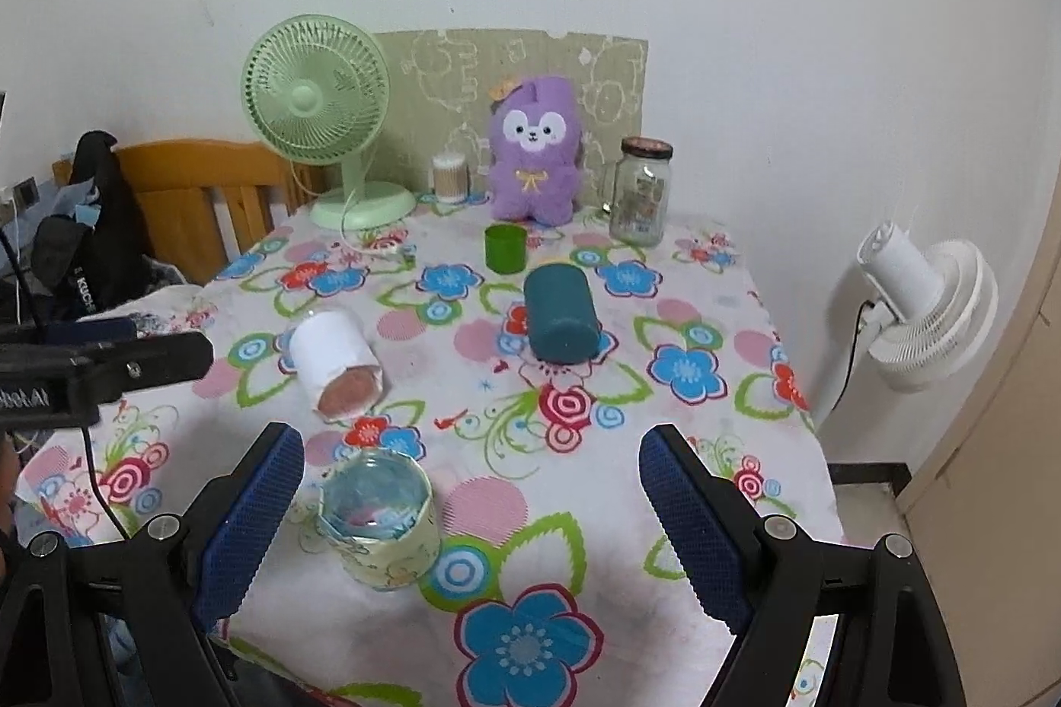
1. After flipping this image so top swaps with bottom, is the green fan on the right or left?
left
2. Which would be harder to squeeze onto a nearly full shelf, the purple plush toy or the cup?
the purple plush toy
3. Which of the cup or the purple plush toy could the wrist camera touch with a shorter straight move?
the cup
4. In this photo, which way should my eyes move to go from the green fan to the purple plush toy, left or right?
right
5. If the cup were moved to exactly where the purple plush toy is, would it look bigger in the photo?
no
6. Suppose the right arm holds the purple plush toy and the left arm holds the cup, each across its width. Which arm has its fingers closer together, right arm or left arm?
left arm
